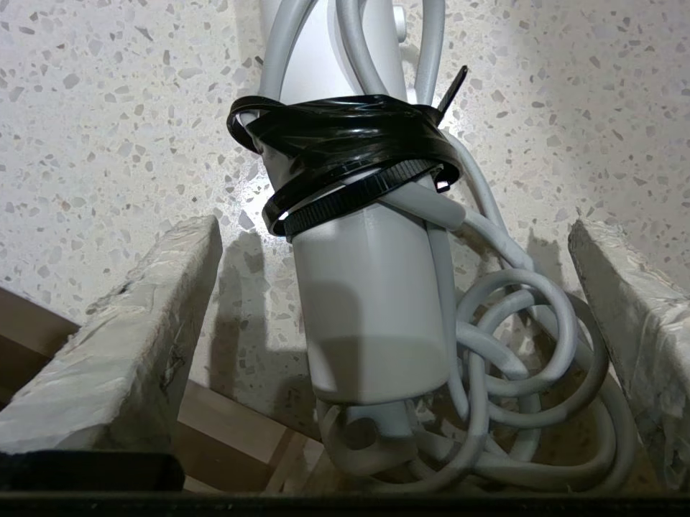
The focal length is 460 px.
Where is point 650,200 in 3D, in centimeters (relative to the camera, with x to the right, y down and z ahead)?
(10.9, -2.1, 16.0)

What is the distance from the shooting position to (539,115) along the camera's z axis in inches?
6.29

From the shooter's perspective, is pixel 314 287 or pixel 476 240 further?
pixel 476 240

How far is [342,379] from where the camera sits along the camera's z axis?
0.105 meters

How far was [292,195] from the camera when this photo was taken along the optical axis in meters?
0.103

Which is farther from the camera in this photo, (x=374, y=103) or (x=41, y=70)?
(x=41, y=70)

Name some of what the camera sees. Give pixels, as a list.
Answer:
- black tie (343, 154)

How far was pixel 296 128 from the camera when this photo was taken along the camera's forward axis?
10.1 cm

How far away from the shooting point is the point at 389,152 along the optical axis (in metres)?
0.099

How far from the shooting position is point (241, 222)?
0.156 metres

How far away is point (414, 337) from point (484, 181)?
72mm

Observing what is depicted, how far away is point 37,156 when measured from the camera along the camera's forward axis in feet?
0.506

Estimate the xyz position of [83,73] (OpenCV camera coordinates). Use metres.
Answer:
(-0.087, -0.061, 0.155)

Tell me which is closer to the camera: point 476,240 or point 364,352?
point 364,352

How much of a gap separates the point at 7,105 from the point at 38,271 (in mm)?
55

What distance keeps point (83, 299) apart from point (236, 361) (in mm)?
55

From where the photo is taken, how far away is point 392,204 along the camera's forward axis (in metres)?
0.101

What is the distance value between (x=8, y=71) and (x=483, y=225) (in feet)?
0.535
